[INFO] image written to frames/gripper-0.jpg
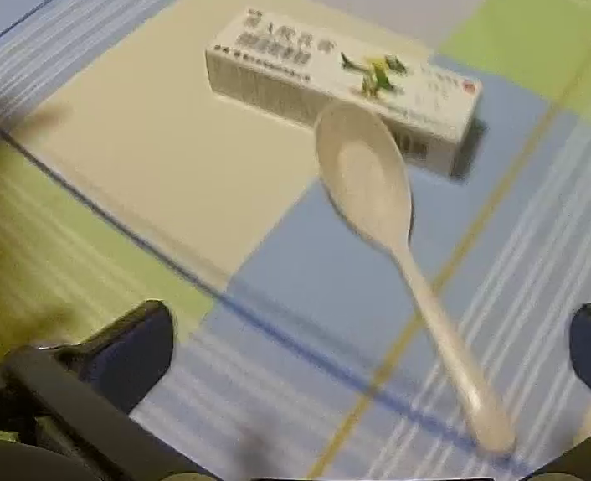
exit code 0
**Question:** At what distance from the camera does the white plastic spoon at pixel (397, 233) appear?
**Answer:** Approx. 25.1 cm.

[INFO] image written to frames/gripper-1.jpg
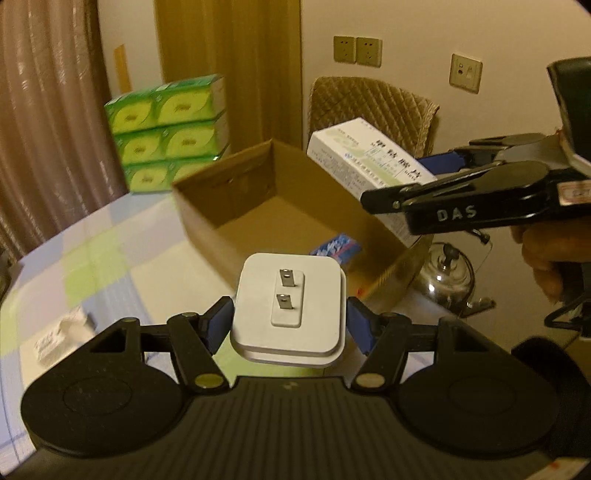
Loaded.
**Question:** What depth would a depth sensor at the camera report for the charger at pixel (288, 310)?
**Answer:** Approx. 13.1 cm.

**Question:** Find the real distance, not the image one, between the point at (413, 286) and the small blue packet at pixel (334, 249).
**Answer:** Approx. 13.6 cm.

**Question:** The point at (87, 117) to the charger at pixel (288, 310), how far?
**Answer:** Approx. 146.2 cm.

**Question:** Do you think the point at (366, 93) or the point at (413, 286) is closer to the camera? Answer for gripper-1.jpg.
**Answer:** The point at (413, 286).

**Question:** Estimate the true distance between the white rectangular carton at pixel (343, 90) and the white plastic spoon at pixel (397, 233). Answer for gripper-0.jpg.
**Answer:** Approx. 6.6 cm.

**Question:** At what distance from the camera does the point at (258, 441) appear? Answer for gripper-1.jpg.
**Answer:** Approx. 4.2 cm.

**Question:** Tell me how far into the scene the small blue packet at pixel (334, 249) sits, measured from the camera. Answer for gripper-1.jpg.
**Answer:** Approx. 41.2 cm.

